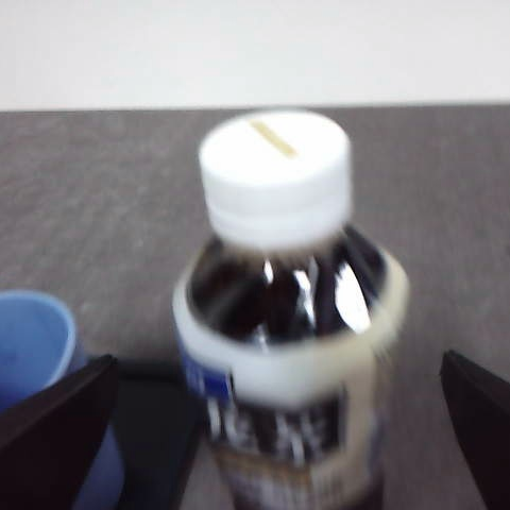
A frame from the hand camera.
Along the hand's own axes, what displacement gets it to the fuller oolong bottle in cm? 0.1cm to the right, 2.5cm up, 1.2cm back
